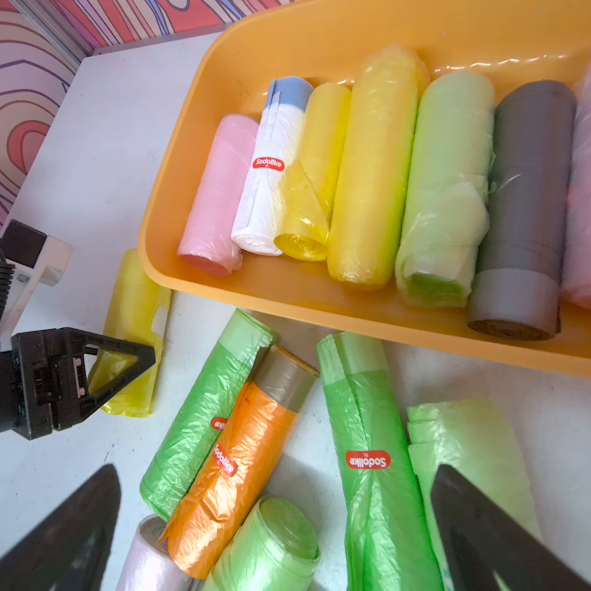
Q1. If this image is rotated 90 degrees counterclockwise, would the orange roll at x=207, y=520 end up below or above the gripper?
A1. below

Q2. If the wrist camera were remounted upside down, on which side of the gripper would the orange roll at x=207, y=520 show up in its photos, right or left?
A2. right

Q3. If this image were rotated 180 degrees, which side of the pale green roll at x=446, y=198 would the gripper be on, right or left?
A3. right

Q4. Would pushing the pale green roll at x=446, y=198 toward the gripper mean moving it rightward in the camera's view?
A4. no

